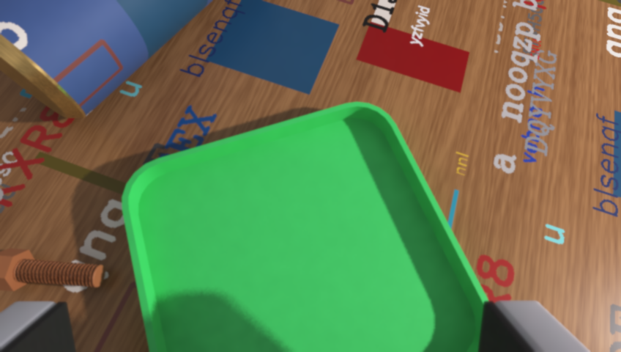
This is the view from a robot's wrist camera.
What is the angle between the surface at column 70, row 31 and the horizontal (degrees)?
53
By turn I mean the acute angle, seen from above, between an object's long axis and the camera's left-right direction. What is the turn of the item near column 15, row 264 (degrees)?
4
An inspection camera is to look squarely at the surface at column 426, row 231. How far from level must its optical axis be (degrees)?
90
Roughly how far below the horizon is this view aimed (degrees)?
67
